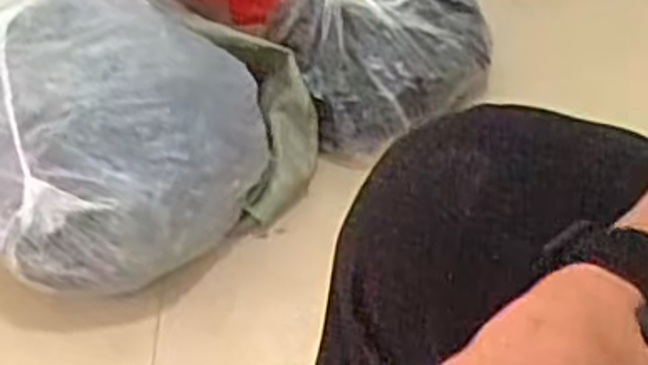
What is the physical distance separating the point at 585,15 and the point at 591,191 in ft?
3.112

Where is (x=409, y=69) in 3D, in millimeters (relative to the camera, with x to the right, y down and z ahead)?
(92, -121, 1050)

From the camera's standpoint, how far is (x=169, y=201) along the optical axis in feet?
2.940

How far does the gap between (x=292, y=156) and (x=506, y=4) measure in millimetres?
452

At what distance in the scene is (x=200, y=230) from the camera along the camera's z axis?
93.3cm

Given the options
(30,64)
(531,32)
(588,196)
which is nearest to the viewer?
(588,196)

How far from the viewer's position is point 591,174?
1.279 feet

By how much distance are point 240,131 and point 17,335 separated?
0.932ft

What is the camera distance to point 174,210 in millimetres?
903

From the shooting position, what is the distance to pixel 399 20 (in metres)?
1.068

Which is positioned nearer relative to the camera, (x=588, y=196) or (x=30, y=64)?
(x=588, y=196)

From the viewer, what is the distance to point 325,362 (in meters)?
0.481

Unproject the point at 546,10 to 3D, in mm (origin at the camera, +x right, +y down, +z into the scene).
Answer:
(300, -231, 1310)

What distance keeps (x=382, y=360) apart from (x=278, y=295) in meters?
0.483

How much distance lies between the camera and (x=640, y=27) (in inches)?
49.46

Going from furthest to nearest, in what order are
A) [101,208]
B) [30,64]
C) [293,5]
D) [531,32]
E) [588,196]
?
[531,32] → [293,5] → [30,64] → [101,208] → [588,196]

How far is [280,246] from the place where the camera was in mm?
991

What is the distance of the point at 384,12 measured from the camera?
1069 mm

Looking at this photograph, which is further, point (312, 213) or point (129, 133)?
point (312, 213)

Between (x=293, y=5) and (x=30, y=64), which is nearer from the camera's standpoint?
(x=30, y=64)

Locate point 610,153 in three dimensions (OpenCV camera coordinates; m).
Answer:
(0.112, -0.011, 0.381)

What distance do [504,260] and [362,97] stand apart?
2.050ft

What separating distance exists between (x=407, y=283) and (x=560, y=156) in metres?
0.099
